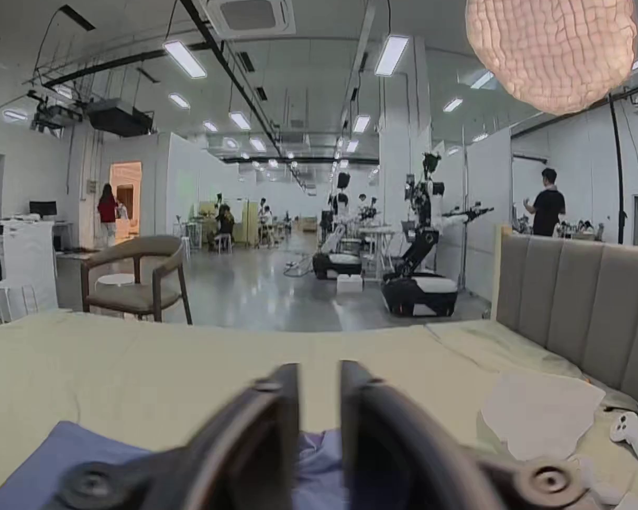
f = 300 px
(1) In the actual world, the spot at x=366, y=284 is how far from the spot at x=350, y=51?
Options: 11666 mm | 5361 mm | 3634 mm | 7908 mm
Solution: 5361 mm
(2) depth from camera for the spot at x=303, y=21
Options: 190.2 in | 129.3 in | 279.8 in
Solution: 190.2 in
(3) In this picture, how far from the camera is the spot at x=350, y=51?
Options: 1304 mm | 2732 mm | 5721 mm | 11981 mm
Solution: 5721 mm
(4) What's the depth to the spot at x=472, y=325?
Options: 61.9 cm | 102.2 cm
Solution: 102.2 cm
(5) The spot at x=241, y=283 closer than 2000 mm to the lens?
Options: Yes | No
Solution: No
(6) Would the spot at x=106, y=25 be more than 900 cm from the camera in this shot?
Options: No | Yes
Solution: No
